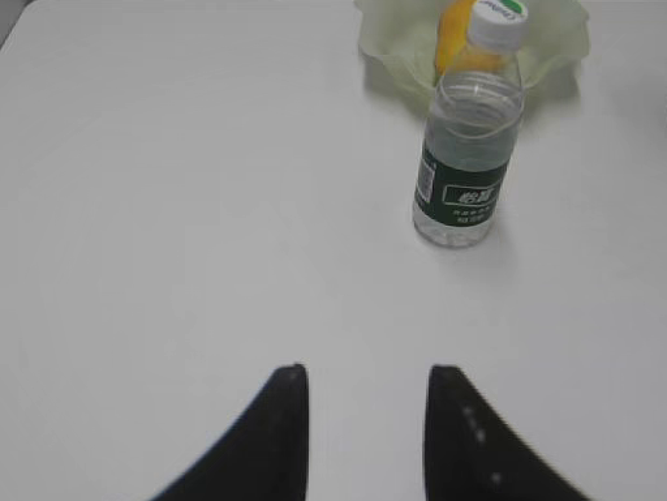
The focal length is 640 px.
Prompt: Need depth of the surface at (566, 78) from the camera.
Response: It's 23.4 inches away.

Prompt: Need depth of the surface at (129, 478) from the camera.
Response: It's 13.6 inches away.

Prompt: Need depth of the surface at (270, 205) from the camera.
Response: It's 18.9 inches away.

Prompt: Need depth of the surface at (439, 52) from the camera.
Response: It's 22.2 inches away.

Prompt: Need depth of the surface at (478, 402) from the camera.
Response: It's 4.0 inches away.

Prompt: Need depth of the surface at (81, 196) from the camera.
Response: It's 19.0 inches away.

